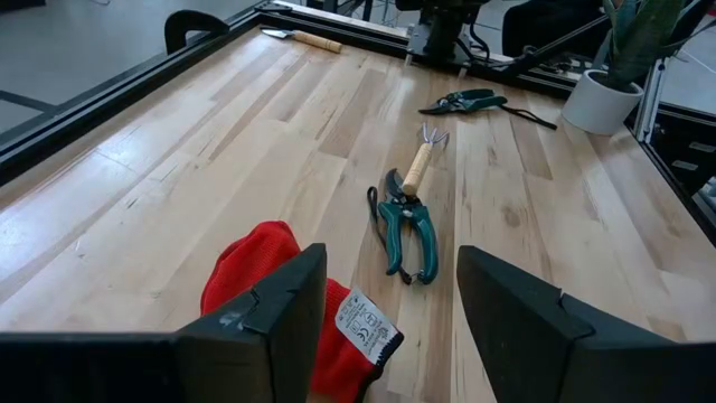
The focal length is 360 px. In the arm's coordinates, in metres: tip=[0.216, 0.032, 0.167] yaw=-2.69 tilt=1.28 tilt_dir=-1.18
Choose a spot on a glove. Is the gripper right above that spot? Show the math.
Glove: at (253, 260)
Going straight down, the gripper lands: below the image
Gap right in the image ≈ -0.064 m
Gap up in the image ≈ 0.094 m
Image right, in the arm's axes = (cos(yaw), sin(yaw)) = (cos(-2.69), sin(-2.69)) = (-0.900, -0.436)
Image up, in the arm's axes = (-sin(yaw), cos(yaw)) = (0.436, -0.900)
Move = gap right · image right + gap up · image up = -0.064 · (-0.900, -0.436) + 0.094 · (0.436, -0.900) = (0.099, -0.057) m
Goal = tip + move = (0.216, 0.032) + (0.099, -0.057) = (0.315, -0.025) m
Length of the move = √(0.099² + (-0.057)²) = 0.114 m
Lined up (within 0.02 m)? 0.114 ≥ 0.02, so no
